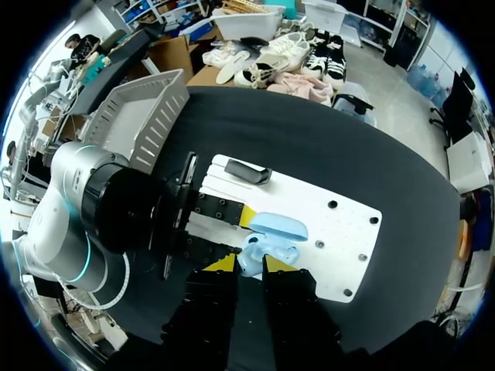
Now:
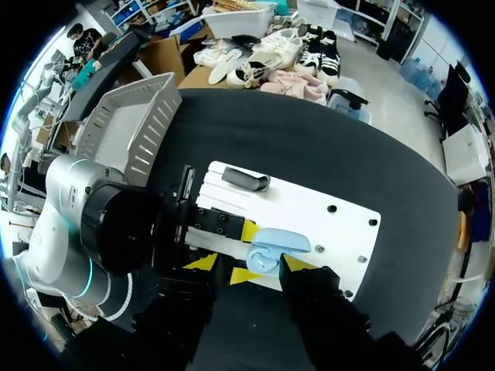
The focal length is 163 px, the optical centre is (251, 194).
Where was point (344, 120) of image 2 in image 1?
[348, 120]
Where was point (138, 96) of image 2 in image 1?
[147, 91]
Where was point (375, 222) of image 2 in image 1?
[376, 220]
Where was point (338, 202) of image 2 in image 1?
[339, 198]
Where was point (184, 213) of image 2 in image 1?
[185, 196]
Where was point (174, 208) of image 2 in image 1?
[175, 191]
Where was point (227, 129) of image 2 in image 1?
[232, 125]
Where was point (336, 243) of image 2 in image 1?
[335, 239]
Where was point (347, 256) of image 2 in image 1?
[347, 253]
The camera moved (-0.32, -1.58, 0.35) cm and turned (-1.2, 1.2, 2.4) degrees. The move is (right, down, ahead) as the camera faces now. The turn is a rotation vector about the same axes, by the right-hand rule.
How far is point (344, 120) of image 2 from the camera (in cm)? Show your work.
Same point in image 1: (348, 120)
Lens distortion: too large to triangulate
Depth by eye ≈ 25.1 cm
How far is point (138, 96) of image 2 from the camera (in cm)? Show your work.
Same point in image 1: (147, 91)
Lens distortion: too large to triangulate
Depth by eye ≈ 29.9 cm
